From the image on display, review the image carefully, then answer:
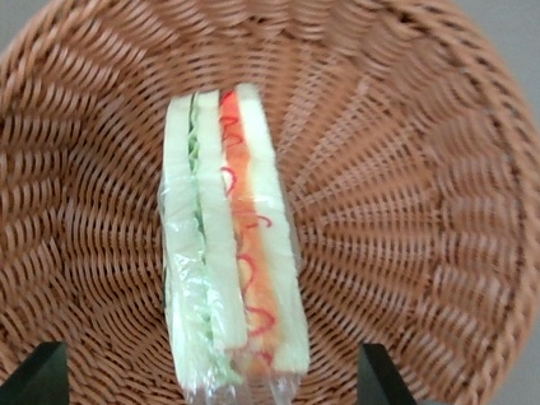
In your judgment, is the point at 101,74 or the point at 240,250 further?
the point at 101,74

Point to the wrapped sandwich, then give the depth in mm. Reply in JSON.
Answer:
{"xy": [231, 264], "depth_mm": 187}

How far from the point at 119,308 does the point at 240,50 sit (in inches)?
6.38

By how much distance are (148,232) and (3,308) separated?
0.08 metres

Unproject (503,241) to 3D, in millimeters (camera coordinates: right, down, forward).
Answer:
(118, 19, 253)

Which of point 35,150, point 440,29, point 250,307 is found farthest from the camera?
point 35,150

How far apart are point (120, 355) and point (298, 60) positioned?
0.20m

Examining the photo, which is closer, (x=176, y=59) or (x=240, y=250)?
(x=240, y=250)

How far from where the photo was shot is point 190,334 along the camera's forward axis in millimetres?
173

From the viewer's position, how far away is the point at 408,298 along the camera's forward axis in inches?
11.42

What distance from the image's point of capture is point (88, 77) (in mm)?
250

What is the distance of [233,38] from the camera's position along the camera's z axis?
262mm

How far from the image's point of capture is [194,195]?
208mm

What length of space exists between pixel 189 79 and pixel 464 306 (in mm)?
193

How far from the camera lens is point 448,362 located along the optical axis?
0.27 meters

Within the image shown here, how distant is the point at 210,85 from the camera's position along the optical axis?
0.26 m

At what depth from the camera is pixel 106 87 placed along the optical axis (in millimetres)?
263

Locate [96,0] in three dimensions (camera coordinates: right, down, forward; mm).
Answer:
(-78, -90, 216)
